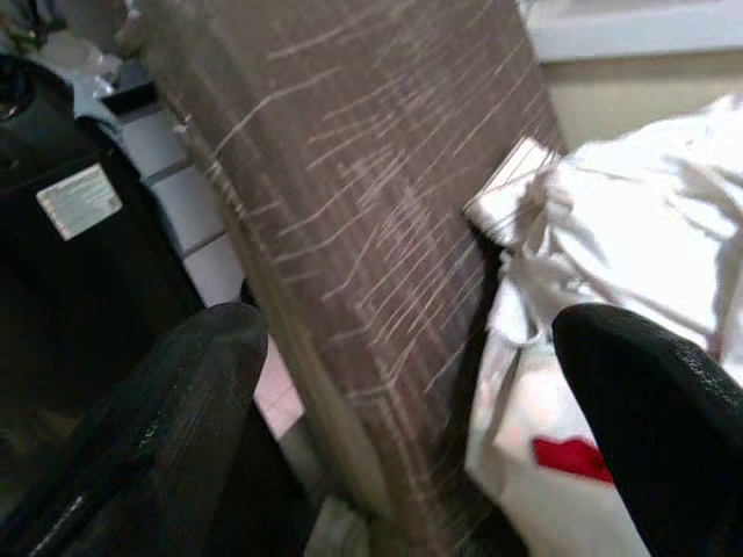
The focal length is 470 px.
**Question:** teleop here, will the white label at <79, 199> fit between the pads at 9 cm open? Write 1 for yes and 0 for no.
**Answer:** 1

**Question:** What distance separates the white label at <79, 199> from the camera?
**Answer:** 0.436 m.

